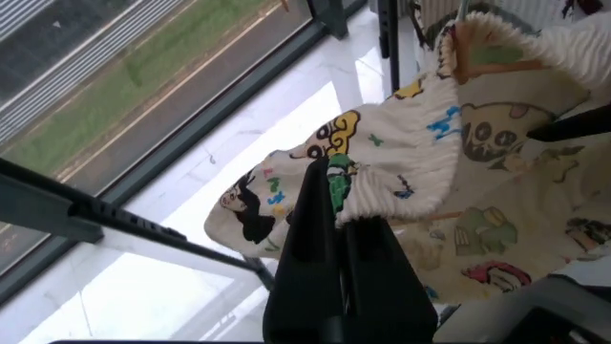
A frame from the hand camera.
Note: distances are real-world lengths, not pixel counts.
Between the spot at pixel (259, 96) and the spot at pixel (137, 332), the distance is 1.0 m.
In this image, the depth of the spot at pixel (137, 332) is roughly 1.1 m.
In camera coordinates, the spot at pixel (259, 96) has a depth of 1.3 m.
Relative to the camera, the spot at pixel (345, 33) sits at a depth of 1.3 m.
